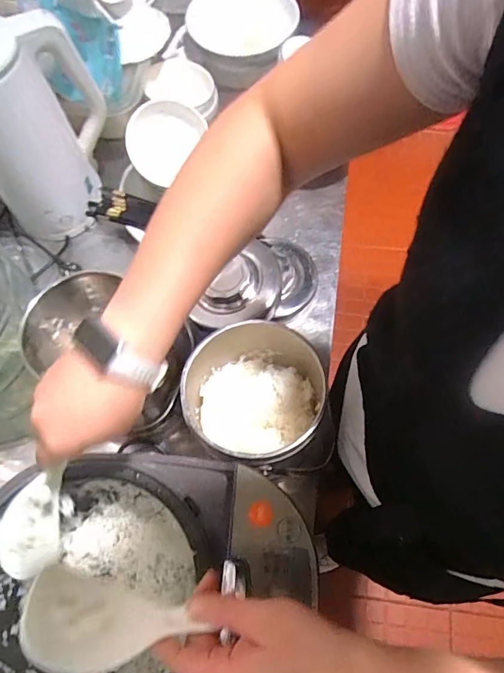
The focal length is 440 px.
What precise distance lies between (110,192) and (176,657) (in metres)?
0.682

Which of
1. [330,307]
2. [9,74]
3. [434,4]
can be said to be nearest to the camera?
[434,4]

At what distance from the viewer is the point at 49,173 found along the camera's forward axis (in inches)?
28.00

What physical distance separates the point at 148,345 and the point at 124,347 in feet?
0.082

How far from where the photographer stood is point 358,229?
1.628 metres

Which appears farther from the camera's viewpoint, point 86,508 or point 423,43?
point 86,508

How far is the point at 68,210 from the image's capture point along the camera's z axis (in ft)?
2.472

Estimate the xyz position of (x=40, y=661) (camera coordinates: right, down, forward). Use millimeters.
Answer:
(-120, 187, 228)

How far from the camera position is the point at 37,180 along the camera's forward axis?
70.1cm

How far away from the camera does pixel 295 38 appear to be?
781mm

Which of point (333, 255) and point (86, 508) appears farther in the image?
point (333, 255)

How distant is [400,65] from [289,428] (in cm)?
35.4

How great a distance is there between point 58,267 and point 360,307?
3.578 ft

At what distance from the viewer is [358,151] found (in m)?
0.324

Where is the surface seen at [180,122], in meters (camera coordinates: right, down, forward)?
(-0.105, -0.306, 0.716)

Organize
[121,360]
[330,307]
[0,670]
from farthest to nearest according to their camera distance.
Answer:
[330,307], [0,670], [121,360]

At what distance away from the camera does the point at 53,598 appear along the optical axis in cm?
25.8

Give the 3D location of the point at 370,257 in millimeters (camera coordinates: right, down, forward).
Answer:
(433, -262, 1647)

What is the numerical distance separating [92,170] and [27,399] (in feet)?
1.324

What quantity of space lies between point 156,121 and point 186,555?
0.591 m

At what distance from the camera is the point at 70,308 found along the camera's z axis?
576mm

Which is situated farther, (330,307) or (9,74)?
(330,307)

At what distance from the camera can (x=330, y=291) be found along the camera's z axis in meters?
0.701
